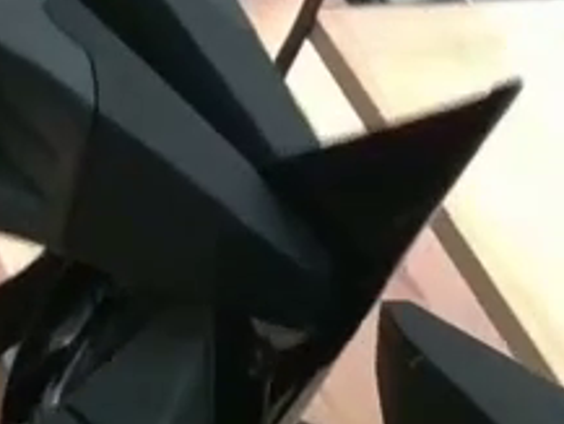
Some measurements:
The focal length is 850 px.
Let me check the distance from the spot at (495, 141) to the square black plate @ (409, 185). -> roughly 28.7cm
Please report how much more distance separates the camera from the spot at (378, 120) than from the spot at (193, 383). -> roughly 26.9cm
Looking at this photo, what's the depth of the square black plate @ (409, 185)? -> roughly 9.5cm
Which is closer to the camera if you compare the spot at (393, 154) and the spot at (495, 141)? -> the spot at (393, 154)
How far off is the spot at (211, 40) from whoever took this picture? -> roughly 11.7cm
